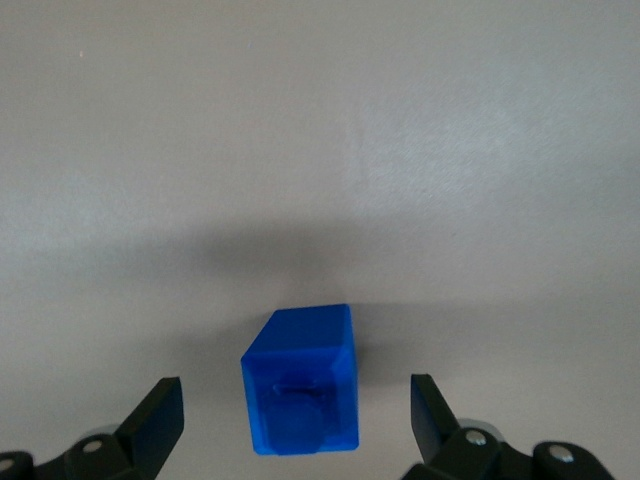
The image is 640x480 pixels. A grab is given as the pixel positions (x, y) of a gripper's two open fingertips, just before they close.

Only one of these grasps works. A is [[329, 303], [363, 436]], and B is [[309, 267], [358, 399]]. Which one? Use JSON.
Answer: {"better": "A", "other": "finger_hits_object"}

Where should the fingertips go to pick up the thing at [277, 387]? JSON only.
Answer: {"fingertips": [[236, 380], [378, 368]]}

